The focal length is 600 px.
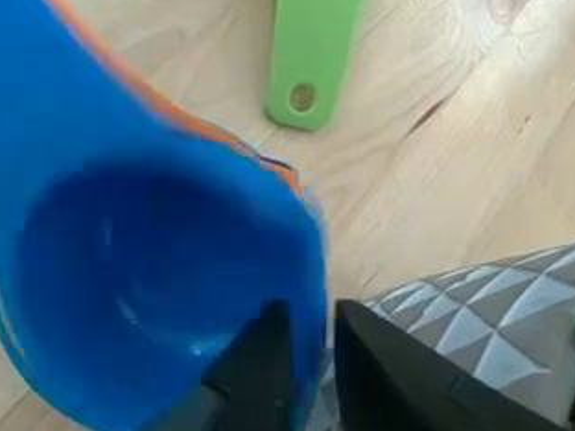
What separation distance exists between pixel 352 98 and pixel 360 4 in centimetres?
3.7

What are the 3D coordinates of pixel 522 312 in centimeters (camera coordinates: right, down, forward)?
(4.5, 1.9, 11.6)

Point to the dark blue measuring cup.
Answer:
(133, 282)

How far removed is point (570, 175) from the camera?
0.920 feet

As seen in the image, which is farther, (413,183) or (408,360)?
(413,183)

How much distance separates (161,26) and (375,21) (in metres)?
0.093

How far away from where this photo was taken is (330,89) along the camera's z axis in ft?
0.779

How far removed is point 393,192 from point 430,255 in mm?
29

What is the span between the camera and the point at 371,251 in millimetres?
234

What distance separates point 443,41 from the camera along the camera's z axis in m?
0.273

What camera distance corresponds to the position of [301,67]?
233 mm

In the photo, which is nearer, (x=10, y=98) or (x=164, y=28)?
(x=10, y=98)

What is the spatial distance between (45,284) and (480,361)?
9.6 cm

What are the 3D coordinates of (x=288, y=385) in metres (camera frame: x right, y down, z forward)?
(0.000, 0.022, 0.076)

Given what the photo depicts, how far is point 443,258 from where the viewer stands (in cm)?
24.5

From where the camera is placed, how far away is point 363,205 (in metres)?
0.238

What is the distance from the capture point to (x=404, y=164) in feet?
0.818

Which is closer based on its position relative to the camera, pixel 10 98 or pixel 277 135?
pixel 10 98
